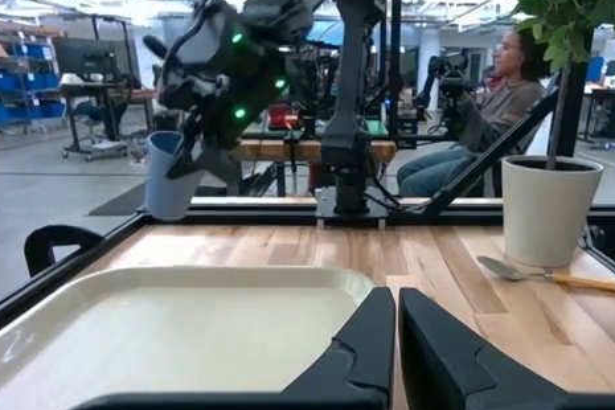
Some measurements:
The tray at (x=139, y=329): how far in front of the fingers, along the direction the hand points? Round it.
29 cm
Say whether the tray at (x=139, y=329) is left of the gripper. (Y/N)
Y
